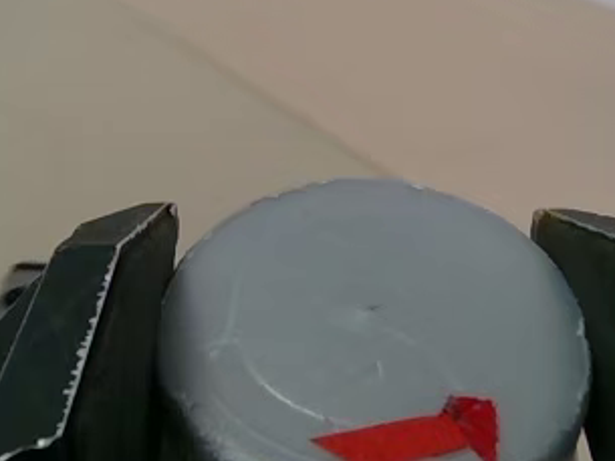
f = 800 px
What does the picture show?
A round, scuffed grey object with a piece of red tape on it sits between two dark gripper jaws, against a plain beige background.
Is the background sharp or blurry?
Soft and blurry.
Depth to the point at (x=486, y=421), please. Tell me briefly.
The point at (x=486, y=421) lies at roughly 7.4cm from the camera.
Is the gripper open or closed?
The gripper's jaws are apart, with a round grey object between them.
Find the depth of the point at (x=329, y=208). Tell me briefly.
The distance from the camera to the point at (x=329, y=208) is 9.5cm.
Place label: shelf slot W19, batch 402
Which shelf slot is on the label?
The label gives shelf slot W19.
